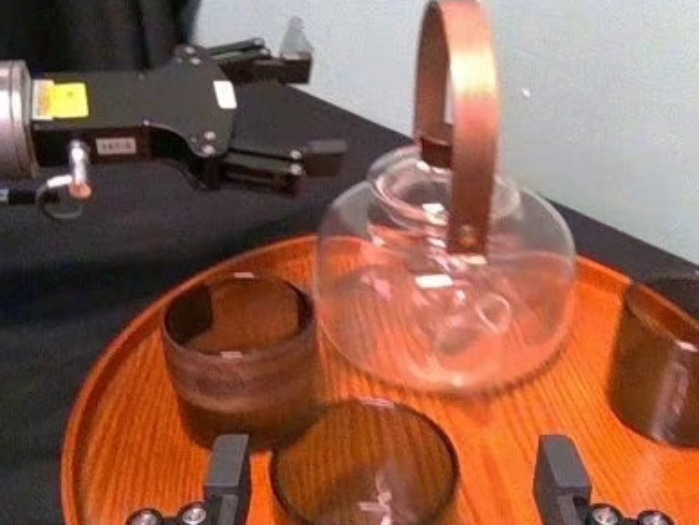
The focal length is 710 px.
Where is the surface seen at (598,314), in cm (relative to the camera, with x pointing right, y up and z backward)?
(14.8, -3.1, -42.0)

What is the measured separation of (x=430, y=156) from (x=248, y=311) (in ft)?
0.400

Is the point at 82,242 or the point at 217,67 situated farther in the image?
the point at 82,242

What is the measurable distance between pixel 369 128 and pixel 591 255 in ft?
0.992

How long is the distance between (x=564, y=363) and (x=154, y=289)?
25.8 centimetres

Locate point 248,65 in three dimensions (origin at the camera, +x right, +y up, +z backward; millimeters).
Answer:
(-58, 113, -405)

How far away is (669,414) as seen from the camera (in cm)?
32.2

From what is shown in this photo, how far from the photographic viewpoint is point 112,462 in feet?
1.081

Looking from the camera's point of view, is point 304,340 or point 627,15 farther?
point 627,15

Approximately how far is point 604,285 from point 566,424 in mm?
127

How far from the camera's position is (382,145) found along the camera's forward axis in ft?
2.231

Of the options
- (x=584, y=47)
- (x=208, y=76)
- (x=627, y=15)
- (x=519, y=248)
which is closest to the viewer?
(x=519, y=248)

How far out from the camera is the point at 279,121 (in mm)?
741

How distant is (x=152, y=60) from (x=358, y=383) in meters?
0.760

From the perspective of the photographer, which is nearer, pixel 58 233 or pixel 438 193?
pixel 438 193

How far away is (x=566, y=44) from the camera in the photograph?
1.714 ft

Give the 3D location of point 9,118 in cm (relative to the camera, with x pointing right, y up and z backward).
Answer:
(-15.4, 6.6, -32.3)

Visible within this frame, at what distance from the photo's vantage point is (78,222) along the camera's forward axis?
0.550 m

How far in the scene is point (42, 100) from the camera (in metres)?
0.344

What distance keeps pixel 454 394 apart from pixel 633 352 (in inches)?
3.55

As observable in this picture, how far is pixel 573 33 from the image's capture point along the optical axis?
51.4cm

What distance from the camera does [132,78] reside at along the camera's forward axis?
1.206 feet

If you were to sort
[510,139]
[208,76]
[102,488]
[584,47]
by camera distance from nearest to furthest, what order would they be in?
[102,488], [208,76], [584,47], [510,139]
